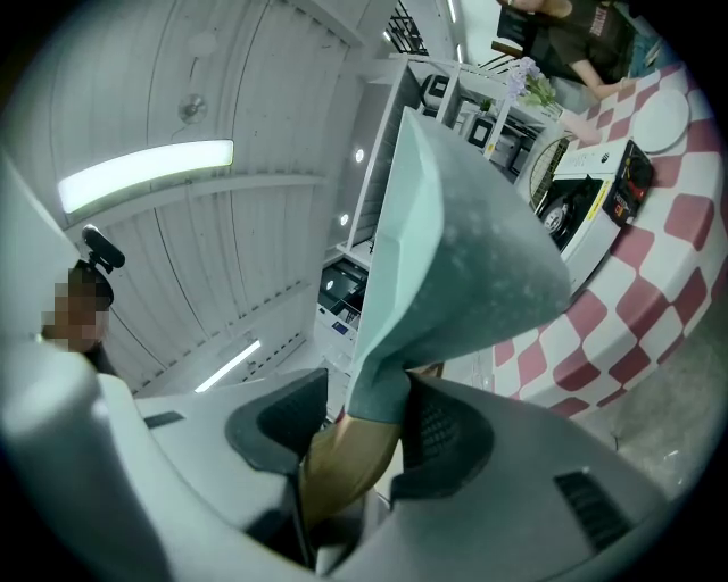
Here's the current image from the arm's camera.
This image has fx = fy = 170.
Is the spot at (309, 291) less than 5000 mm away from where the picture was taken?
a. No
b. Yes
b.
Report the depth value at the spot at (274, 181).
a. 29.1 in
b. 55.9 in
b.
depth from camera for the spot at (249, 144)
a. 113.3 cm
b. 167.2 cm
a.
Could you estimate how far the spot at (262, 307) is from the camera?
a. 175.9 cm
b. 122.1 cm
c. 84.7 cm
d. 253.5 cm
d.
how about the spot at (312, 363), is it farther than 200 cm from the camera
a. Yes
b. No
a.
